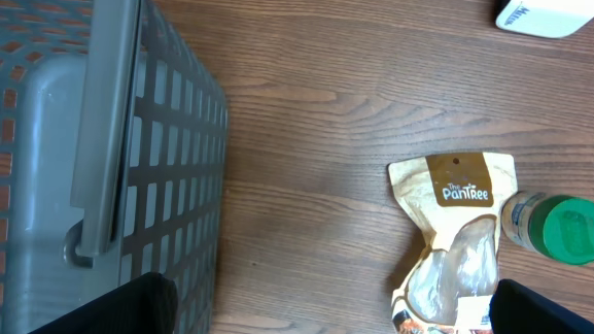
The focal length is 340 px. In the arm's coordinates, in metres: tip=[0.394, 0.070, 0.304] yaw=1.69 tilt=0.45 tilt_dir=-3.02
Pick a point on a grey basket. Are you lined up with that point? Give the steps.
Grey basket: at (113, 108)
Going straight down, the gripper lands at: (329, 200)
Offset right in the picture ≈ -0.082 m
Offset up in the picture ≈ 0.058 m
Picture right, in the arm's axes = (cos(yaw), sin(yaw)) = (cos(1.69), sin(1.69)) = (-0.119, 0.993)
Picture up, in the arm's axes = (-sin(yaw), cos(yaw)) = (-0.993, -0.119)
Move = offset right · picture right + offset up · picture up = -0.082 · (-0.119, 0.993) + 0.058 · (-0.993, -0.119) = (-0.048, -0.088) m
New position = tip + move = (0.394, 0.070) + (-0.048, -0.088) = (0.346, -0.018) m
Distance to move = √((-0.048)² + (-0.088)²) = 0.100 m
Lined up (within 0.02 m)? 0.100 ≥ 0.02, so no
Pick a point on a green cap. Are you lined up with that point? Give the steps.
Green cap: at (570, 230)
Going straight down, the gripper lands at: (329, 200)
Offset right in the picture ≈ 0.234 m
Offset up in the picture ≈ -0.018 m
Picture right, in the arm's axes = (cos(yaw), sin(yaw)) = (cos(1.69), sin(1.69)) = (-0.119, 0.993)
Picture up, in the arm's axes = (-sin(yaw), cos(yaw)) = (-0.993, -0.119)
Move = offset right · picture right + offset up · picture up = 0.234 · (-0.119, 0.993) + (-0.018) · (-0.993, -0.119) = (-0.010, 0.235) m
New position = tip + move = (0.394, 0.070) + (-0.010, 0.235) = (0.384, 0.305) m
Distance to move = √((-0.010)² + 0.235²) = 0.235 m
Lined up (within 0.02 m)? 0.235 ≥ 0.02, so no
